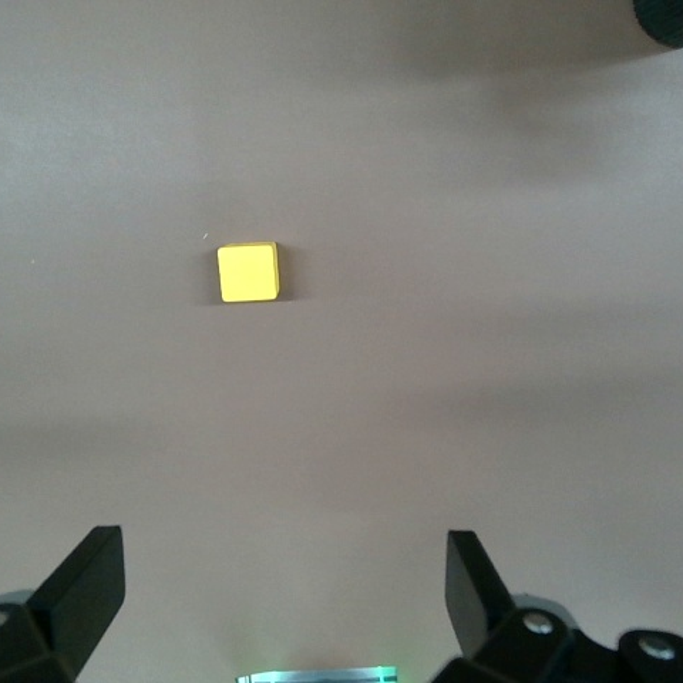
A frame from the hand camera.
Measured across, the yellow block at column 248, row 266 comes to 5.2 cm.
